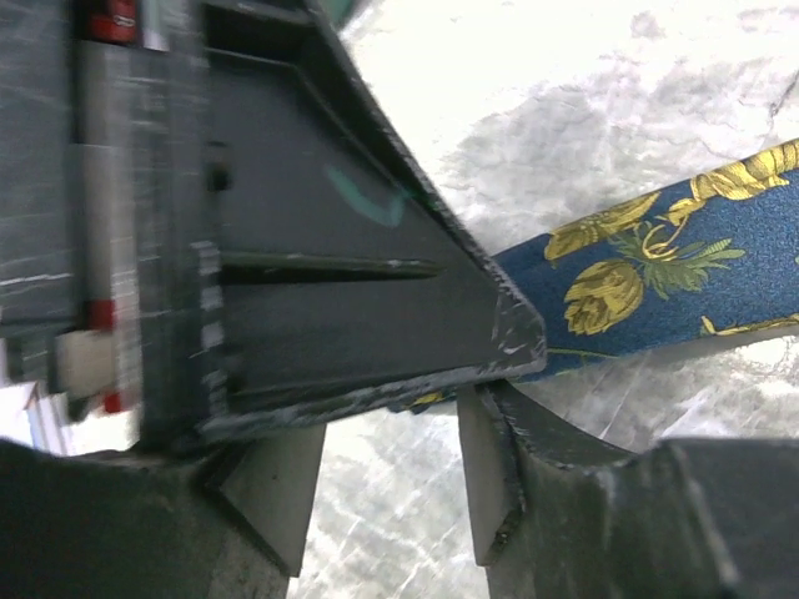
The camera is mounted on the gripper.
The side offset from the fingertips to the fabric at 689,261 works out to 3.1 inches right.
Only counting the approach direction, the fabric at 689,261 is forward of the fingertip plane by 0.4 inches.
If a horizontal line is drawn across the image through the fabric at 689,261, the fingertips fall below it.
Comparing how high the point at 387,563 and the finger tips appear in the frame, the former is lower.
